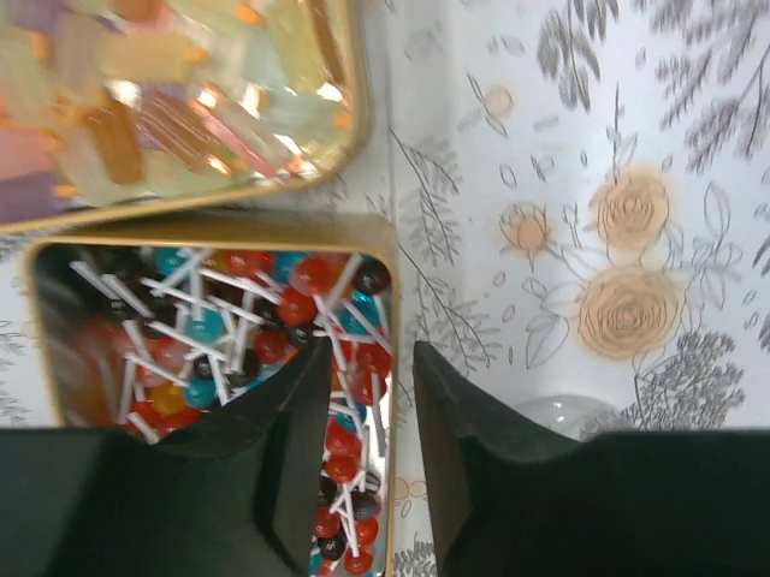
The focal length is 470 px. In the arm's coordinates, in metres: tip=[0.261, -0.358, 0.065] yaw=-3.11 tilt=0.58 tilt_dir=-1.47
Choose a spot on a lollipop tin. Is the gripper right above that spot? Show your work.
Lollipop tin: pixel (166, 315)
Where the gripper would land: (375, 319)
Error right in the picture ~ -0.081 m
Error up in the picture ~ -0.001 m
Picture right, in the arm's axes = (cos(yaw), sin(yaw)) = (cos(-3.11), sin(-3.11)) = (-1.000, -0.032)
Picture up, in the arm's axes = (-sin(yaw), cos(yaw)) = (0.032, -1.000)
Move = error right * picture right + error up * picture up = -0.081 * (-1.000, -0.032) + (-0.001) * (0.032, -1.000) = (0.081, 0.004) m
Target = tip + move = (0.261, -0.358) + (0.081, 0.004) = (0.342, -0.354) m
Distance to move = sqrt(0.081**2 + 0.004**2) = 0.081 m
Lined up (within 0.02 m)? 0.081 >= 0.02, so no
